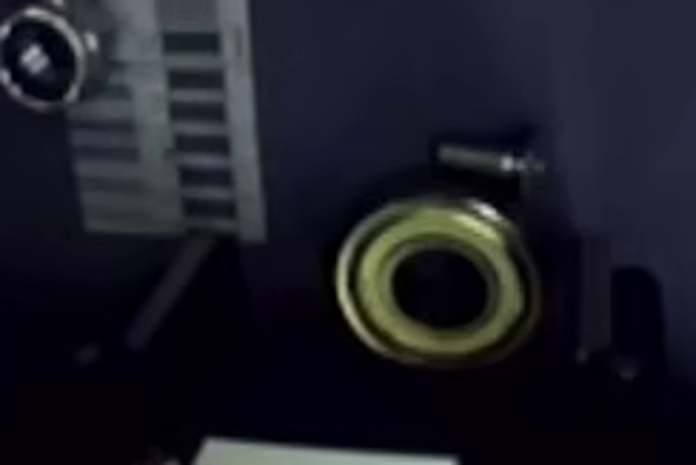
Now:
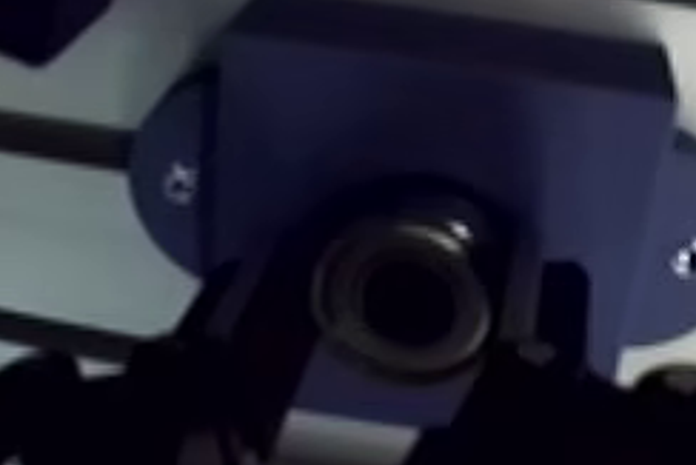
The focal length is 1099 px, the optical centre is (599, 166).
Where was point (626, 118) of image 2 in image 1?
out of view
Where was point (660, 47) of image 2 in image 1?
out of view
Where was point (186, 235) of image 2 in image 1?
out of view
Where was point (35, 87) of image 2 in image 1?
out of view
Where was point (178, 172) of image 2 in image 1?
out of view
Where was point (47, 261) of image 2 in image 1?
out of view
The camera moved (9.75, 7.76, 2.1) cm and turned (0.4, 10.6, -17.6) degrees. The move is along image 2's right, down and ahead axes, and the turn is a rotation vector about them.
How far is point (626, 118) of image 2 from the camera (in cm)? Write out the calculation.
Same point in image 1: out of view, so can't triangulate
Depth by eye ≈ 17.6 cm
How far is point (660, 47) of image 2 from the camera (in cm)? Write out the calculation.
Same point in image 1: out of view, so can't triangulate
Depth by eye ≈ 19.4 cm
